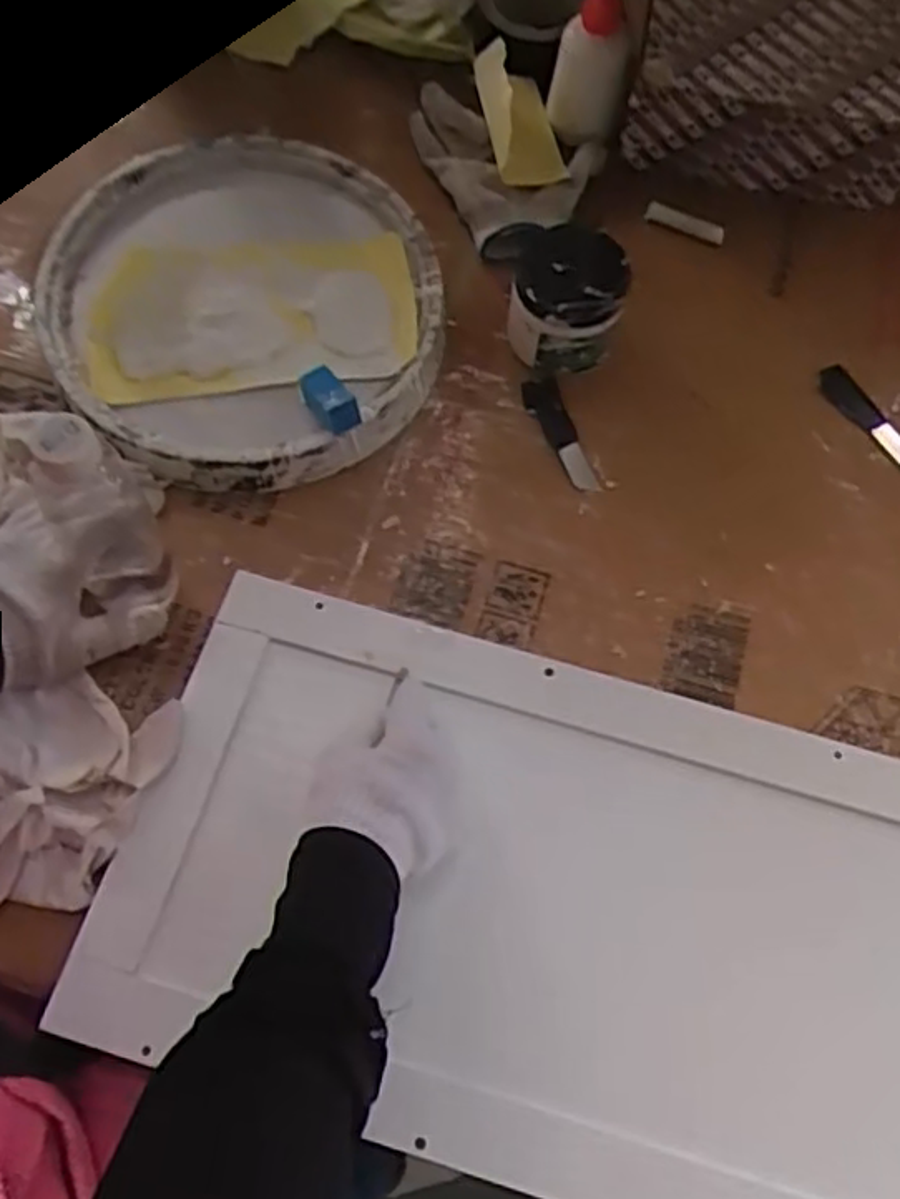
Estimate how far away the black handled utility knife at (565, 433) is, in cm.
71.0
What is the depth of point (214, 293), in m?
0.733
